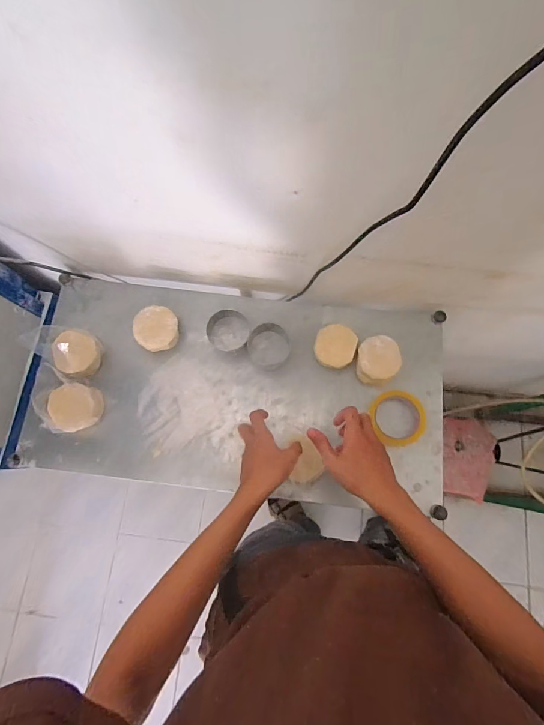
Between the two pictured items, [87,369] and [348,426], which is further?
[87,369]

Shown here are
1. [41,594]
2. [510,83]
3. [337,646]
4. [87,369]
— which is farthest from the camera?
[41,594]

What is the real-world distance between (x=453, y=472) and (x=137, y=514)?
1.166 m

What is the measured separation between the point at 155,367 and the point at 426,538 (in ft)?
1.812

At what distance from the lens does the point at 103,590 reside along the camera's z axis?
131.9 cm

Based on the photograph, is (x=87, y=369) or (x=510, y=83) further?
(x=87, y=369)

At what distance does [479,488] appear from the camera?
121.6 cm

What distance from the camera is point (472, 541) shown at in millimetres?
1417

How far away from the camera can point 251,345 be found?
0.738m

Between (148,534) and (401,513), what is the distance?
4.089ft

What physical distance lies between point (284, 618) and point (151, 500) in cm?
123.1

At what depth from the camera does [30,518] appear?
137.3 cm

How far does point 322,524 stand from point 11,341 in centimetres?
107.3

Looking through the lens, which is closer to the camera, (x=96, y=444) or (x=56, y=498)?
(x=96, y=444)

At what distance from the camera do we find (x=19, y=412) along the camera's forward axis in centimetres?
78.1

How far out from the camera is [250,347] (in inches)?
28.97

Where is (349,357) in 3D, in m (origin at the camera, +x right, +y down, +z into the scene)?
(0.147, -0.010, 0.688)

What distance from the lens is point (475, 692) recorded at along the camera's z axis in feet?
0.840

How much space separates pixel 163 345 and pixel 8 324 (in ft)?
1.062

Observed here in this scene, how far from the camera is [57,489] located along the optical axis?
1.356m

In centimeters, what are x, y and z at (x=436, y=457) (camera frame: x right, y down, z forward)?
(30.2, 17.5, 66.8)

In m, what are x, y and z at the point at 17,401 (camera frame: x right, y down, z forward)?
(-0.550, 0.084, 0.786)

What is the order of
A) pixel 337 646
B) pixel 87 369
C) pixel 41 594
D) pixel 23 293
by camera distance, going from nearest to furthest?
pixel 337 646, pixel 87 369, pixel 23 293, pixel 41 594
